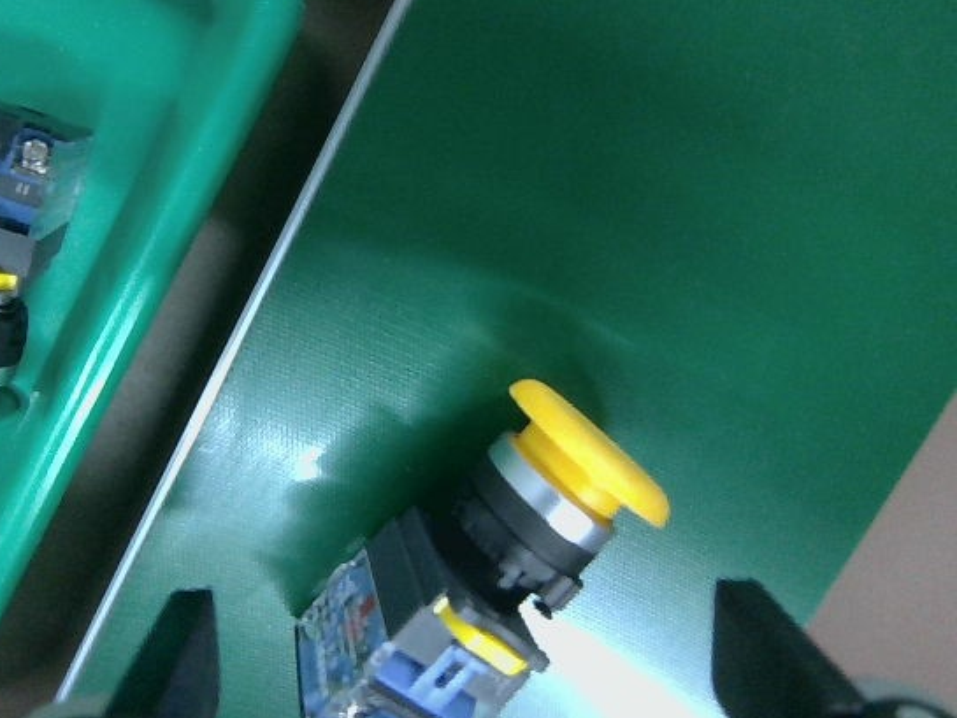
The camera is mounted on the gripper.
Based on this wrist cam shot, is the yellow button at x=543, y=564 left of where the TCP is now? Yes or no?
no
